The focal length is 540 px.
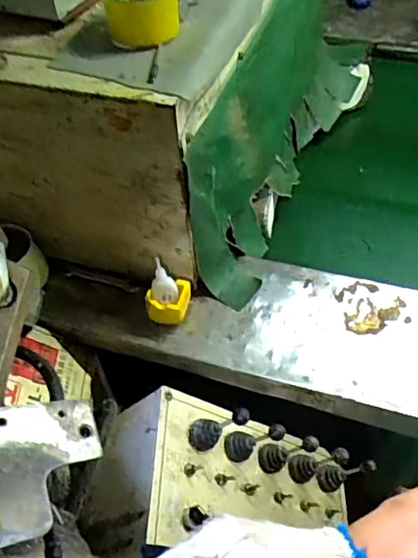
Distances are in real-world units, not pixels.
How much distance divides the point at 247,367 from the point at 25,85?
48.8 centimetres

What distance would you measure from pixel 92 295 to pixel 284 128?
19.96 inches

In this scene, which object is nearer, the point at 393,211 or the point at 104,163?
the point at 104,163

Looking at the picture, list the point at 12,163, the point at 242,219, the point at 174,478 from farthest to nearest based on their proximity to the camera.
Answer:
the point at 242,219, the point at 12,163, the point at 174,478

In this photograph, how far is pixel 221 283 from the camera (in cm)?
89.2

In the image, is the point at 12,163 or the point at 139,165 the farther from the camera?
the point at 12,163

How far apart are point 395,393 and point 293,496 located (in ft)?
0.700

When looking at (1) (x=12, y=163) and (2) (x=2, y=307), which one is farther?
(1) (x=12, y=163)

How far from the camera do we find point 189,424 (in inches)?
26.59

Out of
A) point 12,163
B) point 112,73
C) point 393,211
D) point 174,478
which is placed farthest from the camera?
point 393,211

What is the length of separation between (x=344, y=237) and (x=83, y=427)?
76.7cm

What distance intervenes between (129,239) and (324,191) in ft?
1.408

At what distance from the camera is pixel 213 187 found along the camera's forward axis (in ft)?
2.678

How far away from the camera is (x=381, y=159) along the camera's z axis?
1218 mm

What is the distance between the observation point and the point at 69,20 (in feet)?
2.590

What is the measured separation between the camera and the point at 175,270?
34.73 inches

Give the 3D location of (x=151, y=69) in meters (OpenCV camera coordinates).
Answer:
(-0.071, -0.256, 0.699)

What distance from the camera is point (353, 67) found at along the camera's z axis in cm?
120.6

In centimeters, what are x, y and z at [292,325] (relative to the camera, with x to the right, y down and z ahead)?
(13.4, 7.6, 85.9)

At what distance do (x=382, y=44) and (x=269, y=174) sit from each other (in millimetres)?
598

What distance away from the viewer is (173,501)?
600 mm

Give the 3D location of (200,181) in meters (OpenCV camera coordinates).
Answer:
(-0.011, -0.134, 0.776)

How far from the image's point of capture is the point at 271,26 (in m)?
1.008
